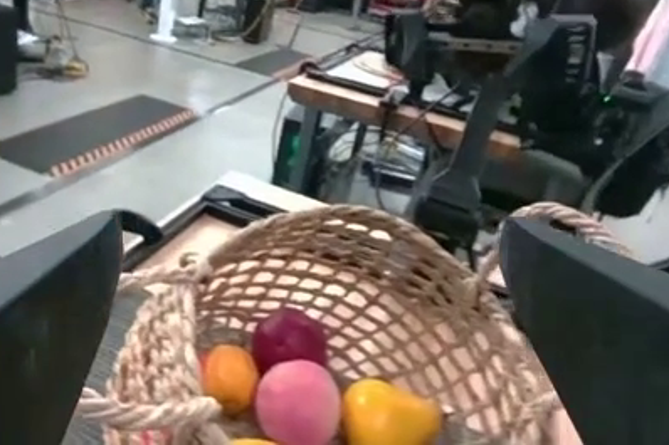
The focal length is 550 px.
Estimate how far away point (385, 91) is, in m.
1.924
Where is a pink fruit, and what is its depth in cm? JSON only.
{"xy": [298, 397], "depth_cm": 46.9}
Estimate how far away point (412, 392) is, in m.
0.543
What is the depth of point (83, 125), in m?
3.461
